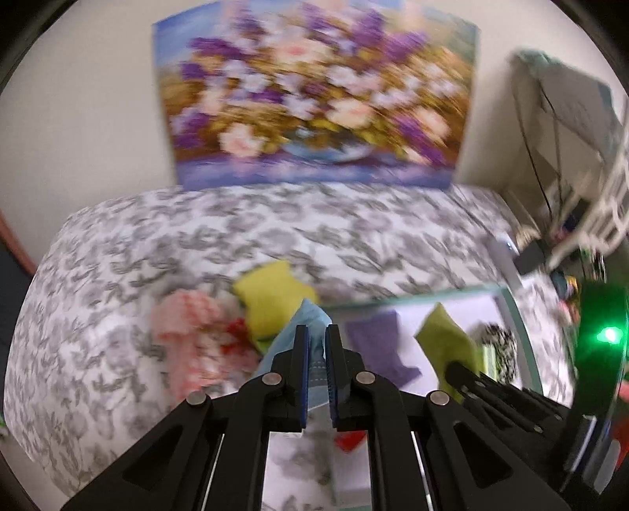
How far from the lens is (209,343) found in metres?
0.242

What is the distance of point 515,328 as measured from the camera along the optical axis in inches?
10.23

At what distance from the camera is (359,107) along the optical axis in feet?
1.154

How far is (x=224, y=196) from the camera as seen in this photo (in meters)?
0.441

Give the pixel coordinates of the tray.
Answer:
(523, 334)

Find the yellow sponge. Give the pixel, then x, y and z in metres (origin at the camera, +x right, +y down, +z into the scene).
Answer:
[271,295], at (-0.045, 0.027, 0.256)

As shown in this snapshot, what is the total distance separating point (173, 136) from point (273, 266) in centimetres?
35.6

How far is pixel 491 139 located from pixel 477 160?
0.073 m

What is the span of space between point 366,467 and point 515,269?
379 millimetres

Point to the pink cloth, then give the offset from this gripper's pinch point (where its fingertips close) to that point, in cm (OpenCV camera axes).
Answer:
[185,326], offset (-12.9, 2.3, 8.5)

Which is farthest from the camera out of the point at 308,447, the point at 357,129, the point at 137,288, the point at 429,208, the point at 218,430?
the point at 429,208

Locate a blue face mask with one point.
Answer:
[311,318]

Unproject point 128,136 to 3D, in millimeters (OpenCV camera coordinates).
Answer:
(-436, -315, 377)

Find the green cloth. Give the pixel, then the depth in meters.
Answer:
(444,334), 0.172 meters

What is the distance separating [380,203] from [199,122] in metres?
0.381

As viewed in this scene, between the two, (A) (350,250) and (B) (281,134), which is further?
(B) (281,134)

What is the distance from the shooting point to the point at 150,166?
445 millimetres

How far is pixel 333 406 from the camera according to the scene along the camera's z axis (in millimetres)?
72

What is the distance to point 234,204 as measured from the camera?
0.427 m

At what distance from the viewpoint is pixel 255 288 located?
0.272 meters

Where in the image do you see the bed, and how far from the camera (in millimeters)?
[118,275], 330 millimeters

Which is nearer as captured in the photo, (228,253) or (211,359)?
(211,359)

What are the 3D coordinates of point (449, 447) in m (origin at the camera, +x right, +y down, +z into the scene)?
(0.036, 0.047, 0.043)
